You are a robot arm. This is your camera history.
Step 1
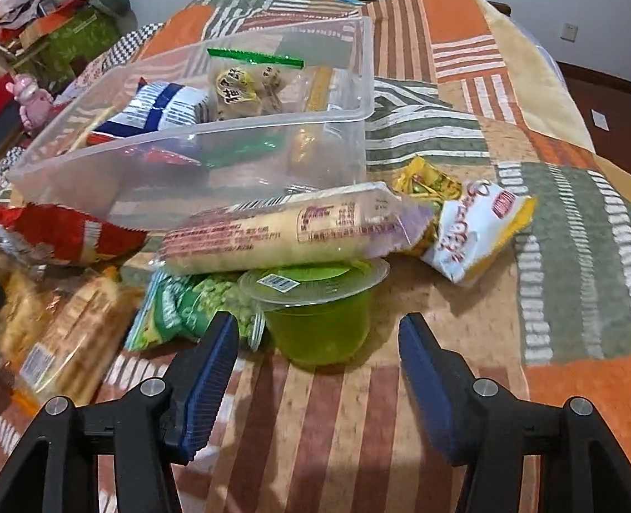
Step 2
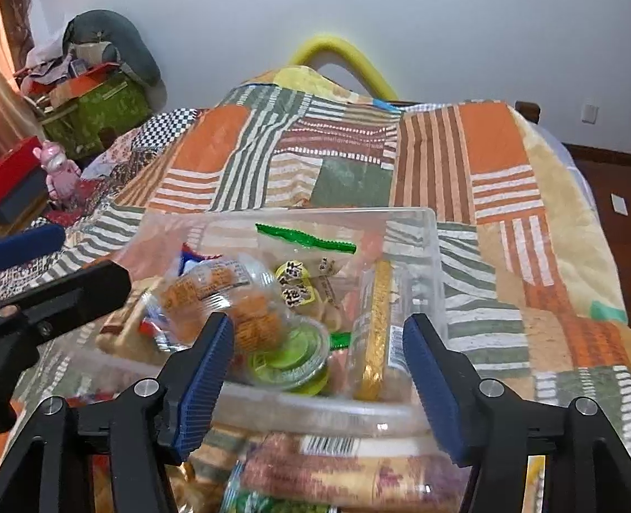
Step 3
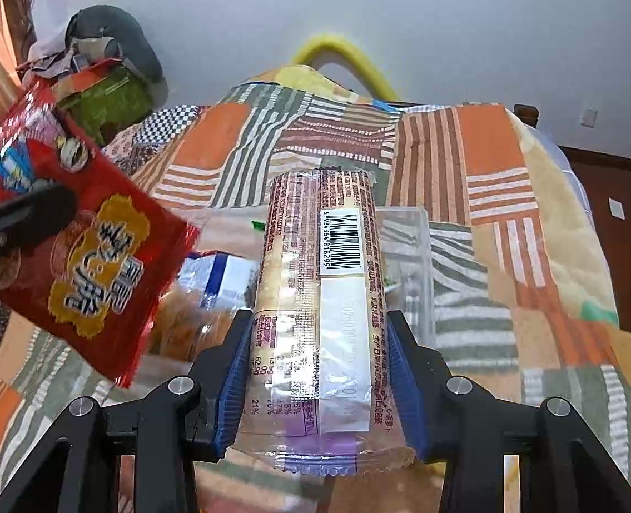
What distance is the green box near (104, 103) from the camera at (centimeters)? 126.4
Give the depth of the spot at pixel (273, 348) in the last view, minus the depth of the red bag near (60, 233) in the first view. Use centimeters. -4.1
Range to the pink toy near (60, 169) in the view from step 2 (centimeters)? 83.9
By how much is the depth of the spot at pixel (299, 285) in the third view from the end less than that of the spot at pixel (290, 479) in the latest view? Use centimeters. 5.6
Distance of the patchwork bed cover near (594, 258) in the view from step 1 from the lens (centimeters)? 13.9
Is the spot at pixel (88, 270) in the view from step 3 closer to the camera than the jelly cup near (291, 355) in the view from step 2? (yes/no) Yes.
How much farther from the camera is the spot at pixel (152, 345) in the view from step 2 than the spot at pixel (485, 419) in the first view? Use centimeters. 15.9
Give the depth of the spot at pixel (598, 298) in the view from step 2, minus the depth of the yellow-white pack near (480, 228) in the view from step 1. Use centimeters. 16.1
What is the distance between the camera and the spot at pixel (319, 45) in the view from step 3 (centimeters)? 125.5
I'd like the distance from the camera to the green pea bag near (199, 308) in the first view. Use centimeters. 14.3
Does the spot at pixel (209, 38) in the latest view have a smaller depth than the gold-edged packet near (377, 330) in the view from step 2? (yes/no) No.
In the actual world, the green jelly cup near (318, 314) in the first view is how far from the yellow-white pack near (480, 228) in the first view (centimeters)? 7.7
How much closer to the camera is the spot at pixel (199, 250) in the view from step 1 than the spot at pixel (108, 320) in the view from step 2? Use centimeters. 8.8
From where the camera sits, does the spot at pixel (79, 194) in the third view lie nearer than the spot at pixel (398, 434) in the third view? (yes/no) No.
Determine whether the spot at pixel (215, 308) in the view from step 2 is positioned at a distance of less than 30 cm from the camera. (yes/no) Yes.
